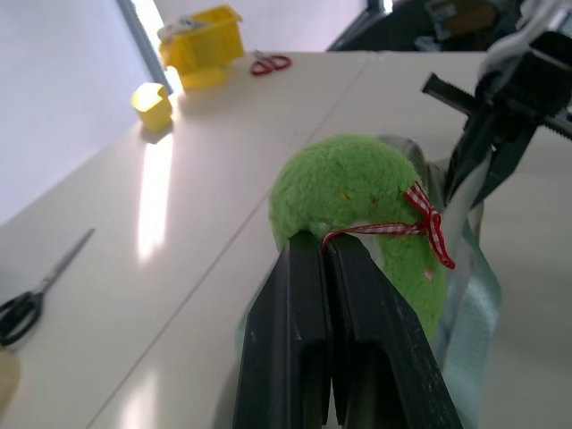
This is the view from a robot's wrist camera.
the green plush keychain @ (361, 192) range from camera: 4.0 in
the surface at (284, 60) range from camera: 30.5 in
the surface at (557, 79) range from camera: 8.0 in
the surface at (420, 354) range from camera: 2.3 in
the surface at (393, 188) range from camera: 4.1 in
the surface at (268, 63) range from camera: 30.7 in
